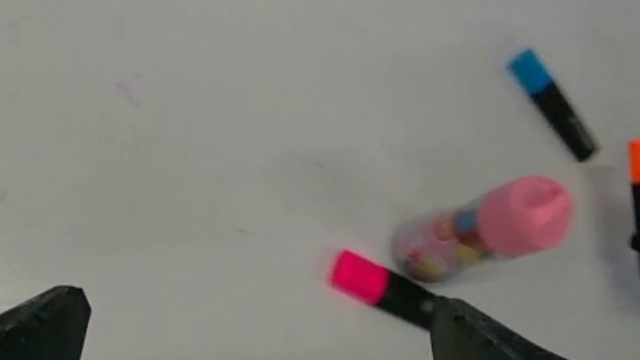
Check whether the pink-capped bottle @ (x=520, y=219) measures more than 17 mm from side to side. Answer: yes
How far is the blue-capped marker @ (x=528, y=69) from the pink-capped bottle @ (x=520, y=219) in millimeters? Answer in a sentence. Answer: Measured in 3D, the distance from the blue-capped marker @ (x=528, y=69) to the pink-capped bottle @ (x=520, y=219) is 234 mm.
Which sits in front relative to the camera, the blue-capped marker @ (x=528, y=69) or the pink-capped bottle @ (x=520, y=219)? Answer in a sentence. Answer: Comparing the blue-capped marker @ (x=528, y=69) and the pink-capped bottle @ (x=520, y=219), the smaller distance from the camera belongs to the pink-capped bottle.
